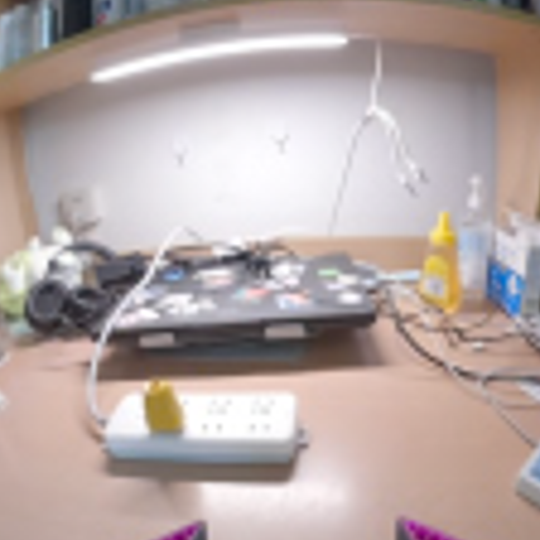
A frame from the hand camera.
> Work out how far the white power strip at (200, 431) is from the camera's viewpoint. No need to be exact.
approximately 0.34 meters
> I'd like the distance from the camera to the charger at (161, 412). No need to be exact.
approximately 0.33 meters
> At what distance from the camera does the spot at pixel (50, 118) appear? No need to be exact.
approximately 0.87 meters
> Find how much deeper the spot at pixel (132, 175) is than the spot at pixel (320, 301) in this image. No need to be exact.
approximately 0.40 meters
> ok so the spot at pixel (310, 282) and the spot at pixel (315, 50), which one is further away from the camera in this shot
the spot at pixel (315, 50)
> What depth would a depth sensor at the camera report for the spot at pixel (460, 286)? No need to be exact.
approximately 0.60 meters
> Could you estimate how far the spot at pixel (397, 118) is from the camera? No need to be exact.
approximately 0.83 meters
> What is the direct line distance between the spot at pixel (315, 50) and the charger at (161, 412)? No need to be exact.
approximately 0.77 meters
